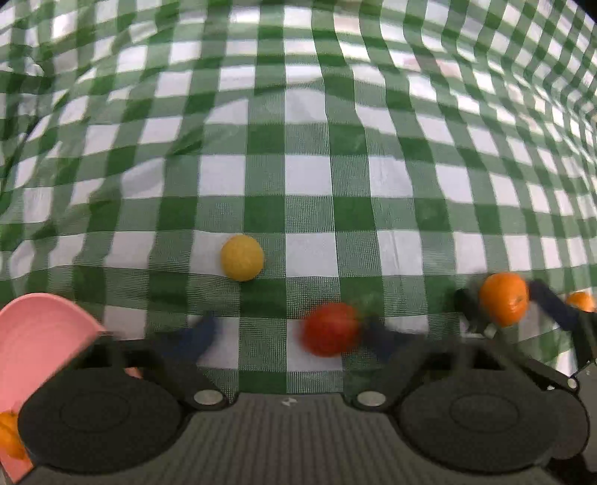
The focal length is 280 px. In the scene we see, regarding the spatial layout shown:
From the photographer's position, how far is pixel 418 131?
21.0cm

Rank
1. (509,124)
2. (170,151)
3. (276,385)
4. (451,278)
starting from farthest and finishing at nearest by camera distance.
(509,124)
(170,151)
(451,278)
(276,385)

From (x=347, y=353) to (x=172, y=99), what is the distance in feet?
0.827

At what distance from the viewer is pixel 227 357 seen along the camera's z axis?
153 millimetres

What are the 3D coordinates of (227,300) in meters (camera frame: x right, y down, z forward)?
(-0.039, 0.031, 0.165)

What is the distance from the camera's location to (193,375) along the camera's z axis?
0.225 ft

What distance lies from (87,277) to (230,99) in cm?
18.4

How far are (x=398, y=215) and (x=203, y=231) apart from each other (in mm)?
136

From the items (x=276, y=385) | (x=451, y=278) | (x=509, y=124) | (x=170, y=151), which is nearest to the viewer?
(x=276, y=385)

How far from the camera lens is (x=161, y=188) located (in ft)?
0.610

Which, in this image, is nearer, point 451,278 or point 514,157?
point 451,278

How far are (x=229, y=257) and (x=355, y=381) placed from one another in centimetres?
10.6

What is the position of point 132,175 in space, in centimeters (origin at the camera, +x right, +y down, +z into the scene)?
(-12.4, -5.8, 18.6)

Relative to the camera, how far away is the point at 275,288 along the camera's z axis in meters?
0.169

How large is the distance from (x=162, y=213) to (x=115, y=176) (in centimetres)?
6.0

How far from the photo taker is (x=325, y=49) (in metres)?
0.242

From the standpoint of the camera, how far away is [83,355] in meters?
0.069

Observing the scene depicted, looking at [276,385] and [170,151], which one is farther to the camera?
[170,151]

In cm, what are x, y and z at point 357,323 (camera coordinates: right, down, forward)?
(3.7, 4.1, 14.7)

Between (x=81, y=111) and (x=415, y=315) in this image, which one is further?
(x=81, y=111)

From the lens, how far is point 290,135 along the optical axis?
0.200 meters

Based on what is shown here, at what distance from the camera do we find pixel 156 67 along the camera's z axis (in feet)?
0.729

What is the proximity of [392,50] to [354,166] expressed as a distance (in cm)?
19.8
